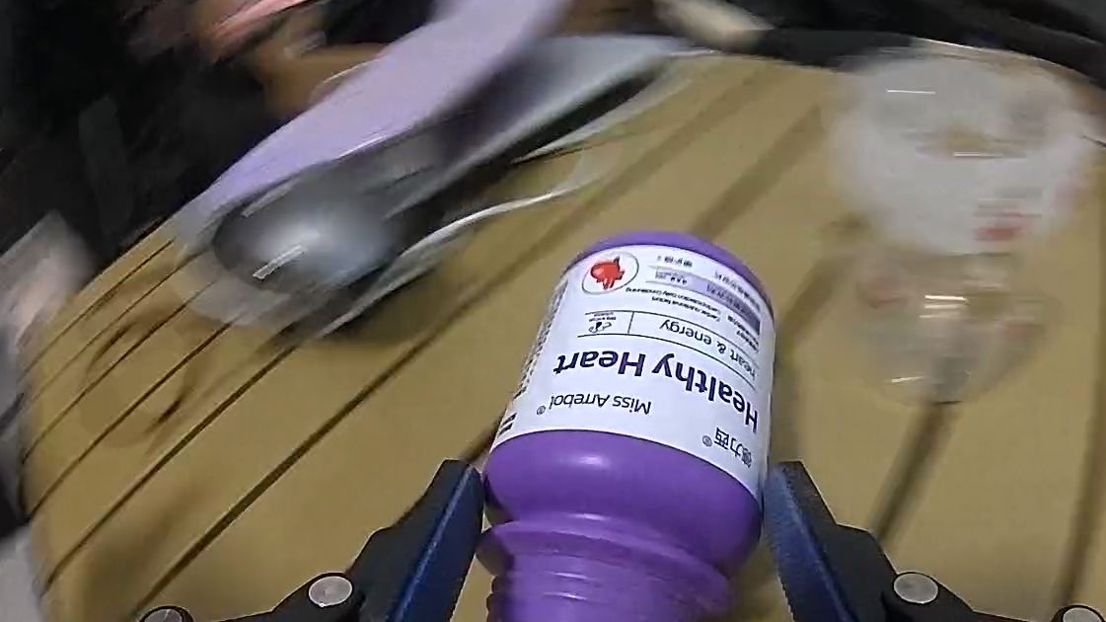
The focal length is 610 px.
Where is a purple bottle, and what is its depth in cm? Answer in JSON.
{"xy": [632, 424], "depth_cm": 10.2}
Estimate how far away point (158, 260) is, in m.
0.32
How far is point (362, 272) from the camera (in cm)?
20.4
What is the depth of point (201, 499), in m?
0.17
